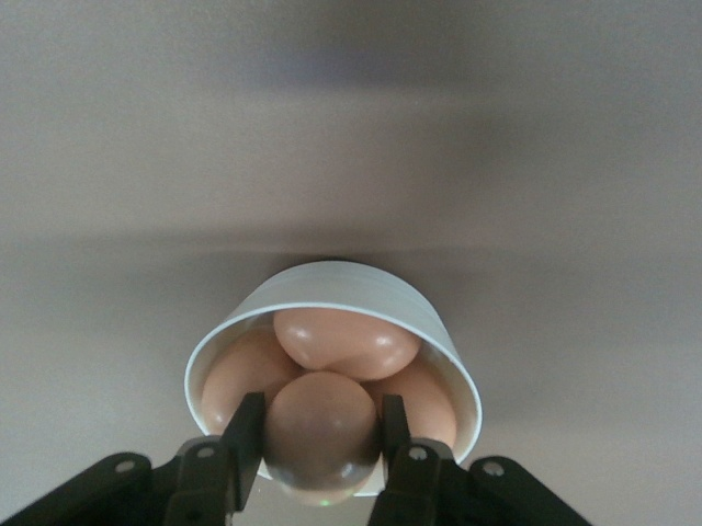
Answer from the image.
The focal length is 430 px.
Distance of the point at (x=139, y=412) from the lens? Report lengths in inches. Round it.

10 in

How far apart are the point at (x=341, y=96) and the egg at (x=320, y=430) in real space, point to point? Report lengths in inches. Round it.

4 in

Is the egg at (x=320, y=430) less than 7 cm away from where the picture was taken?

no

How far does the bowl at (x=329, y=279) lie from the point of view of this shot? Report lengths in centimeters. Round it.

16 cm

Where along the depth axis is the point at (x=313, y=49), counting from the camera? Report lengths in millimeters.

138 mm

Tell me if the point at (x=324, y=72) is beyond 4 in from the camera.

yes

